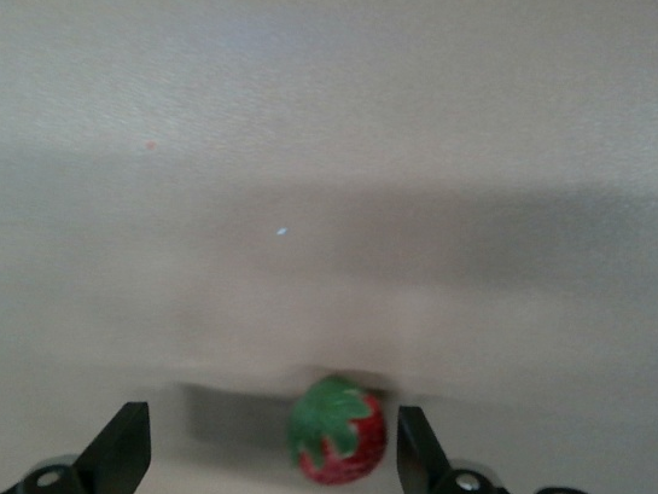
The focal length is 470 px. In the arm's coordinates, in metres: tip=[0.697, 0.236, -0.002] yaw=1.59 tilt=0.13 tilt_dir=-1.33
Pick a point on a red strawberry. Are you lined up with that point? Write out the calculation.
Red strawberry: at (336, 436)
Spot straight below the gripper: (277, 418)
Gap right in the picture ≈ 0.022 m
Gap up in the picture ≈ 0.008 m (measured in the arm's xy plane; from this camera angle, the point appears below the landing spot)
Picture right, in the arm's axes = (cos(yaw), sin(yaw)) = (cos(1.59), sin(1.59)) = (-0.019, 1.000)
Picture up, in the arm's axes = (-sin(yaw), cos(yaw)) = (-1.000, -0.019)
Move = gap right * picture right + gap up * picture up = 0.022 * (-0.019, 1.000) + 0.008 * (-1.000, -0.019) = (-0.008, 0.022) m
Goal = tip + move = (0.697, 0.236) + (-0.008, 0.022) = (0.689, 0.258) m
Distance to move = sqrt((-0.008)^2 + 0.022^2) = 0.023 m
Lined up (within 0.02 m)? 0.023 >= 0.02, so no
